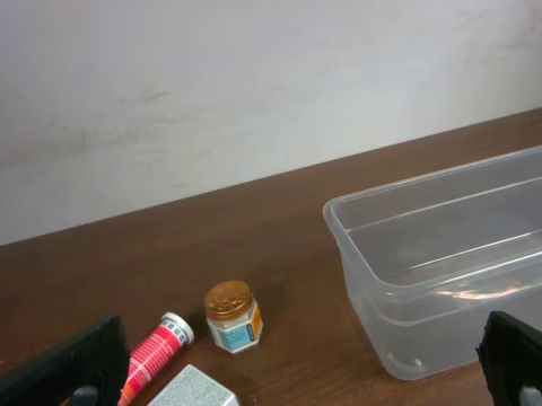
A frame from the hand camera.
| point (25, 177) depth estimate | 0.58 meters |
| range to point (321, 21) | 0.56 meters |
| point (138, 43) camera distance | 0.53 meters |
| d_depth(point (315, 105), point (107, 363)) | 0.52 meters |
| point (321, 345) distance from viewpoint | 0.31 meters |
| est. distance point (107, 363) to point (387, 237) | 0.29 meters |
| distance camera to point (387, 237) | 0.33 meters |
